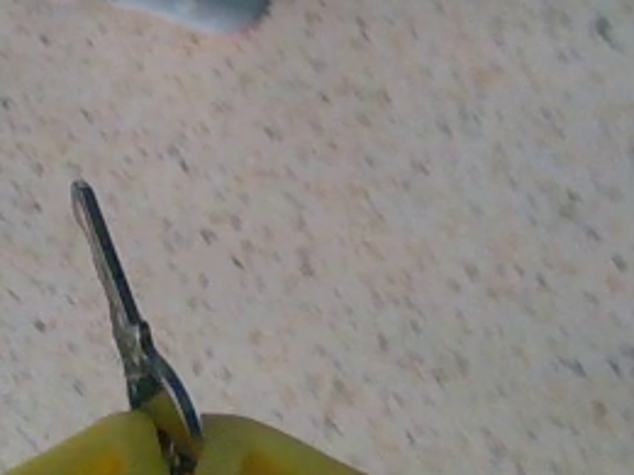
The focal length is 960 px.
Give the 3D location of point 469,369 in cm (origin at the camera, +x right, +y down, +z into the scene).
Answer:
(3.2, 2.7, 21.6)

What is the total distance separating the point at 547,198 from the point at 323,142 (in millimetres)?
56

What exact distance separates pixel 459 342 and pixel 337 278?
0.108 feet

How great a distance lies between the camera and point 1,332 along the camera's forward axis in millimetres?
300

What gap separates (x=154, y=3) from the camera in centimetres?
21.5

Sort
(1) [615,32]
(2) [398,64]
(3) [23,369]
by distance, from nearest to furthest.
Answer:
(1) [615,32] → (2) [398,64] → (3) [23,369]

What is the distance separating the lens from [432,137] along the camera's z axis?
0.725 feet

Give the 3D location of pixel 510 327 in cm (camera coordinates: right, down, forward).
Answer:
(3.9, 1.8, 21.1)

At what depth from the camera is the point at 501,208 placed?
0.697 ft

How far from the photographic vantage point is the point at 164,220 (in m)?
0.264

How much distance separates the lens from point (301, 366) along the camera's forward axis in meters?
0.239

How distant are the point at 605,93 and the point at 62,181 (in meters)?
0.161

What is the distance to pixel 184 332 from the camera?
259 mm

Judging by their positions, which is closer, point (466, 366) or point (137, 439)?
point (137, 439)

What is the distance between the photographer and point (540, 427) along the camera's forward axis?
0.208m

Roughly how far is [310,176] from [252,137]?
0.021 meters

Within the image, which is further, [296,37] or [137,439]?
[296,37]

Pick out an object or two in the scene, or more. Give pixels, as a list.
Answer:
- key (118,300)
